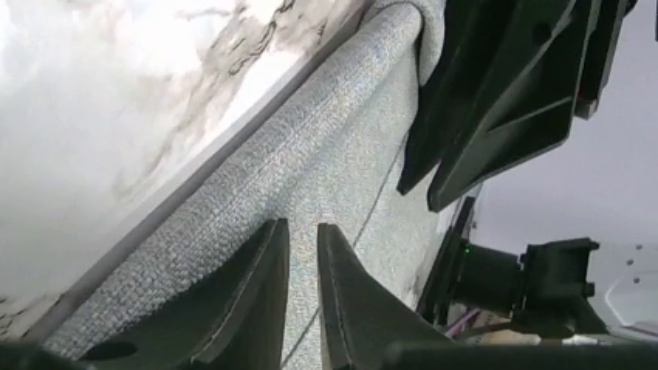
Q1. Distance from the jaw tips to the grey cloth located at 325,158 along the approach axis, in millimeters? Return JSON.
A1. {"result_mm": 27}

